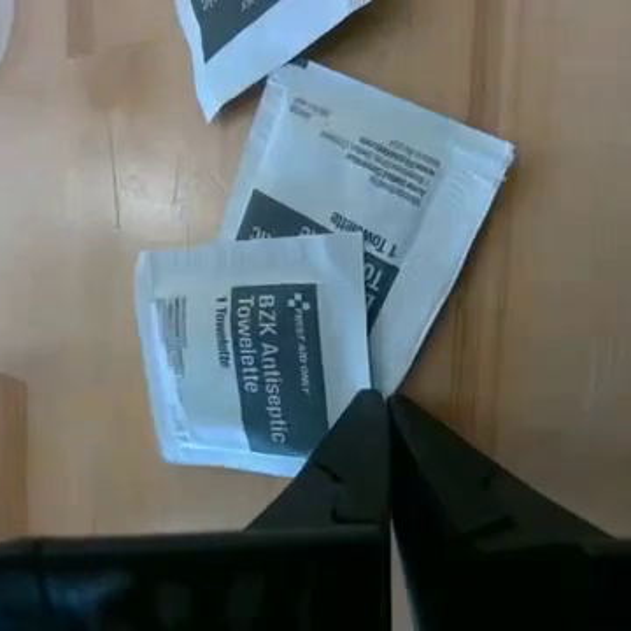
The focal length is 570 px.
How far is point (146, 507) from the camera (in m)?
0.154
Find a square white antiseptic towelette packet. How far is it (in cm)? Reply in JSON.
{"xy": [361, 165], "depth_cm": 10.9}
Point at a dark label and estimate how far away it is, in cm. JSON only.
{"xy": [276, 332], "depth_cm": 11.7}
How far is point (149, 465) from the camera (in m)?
0.151
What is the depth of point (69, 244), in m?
0.162
